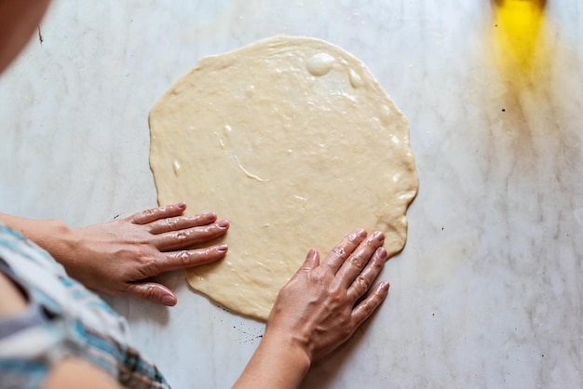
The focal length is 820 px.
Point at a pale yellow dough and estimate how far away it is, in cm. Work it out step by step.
Pixel: (281, 159)
Opposite edges: (186, 274), (382, 92)
Span in the image = √((382 − 186)² + (274 − 92)²) = 267 px
Actual span ≈ 33.5 cm
Distance from the camera = focal length × actual span ÷ span in the image = 820 × 33.5 ÷ 267 = 102.9 cm
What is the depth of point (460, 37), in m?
1.08
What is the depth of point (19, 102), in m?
1.11
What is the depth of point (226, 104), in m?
1.06
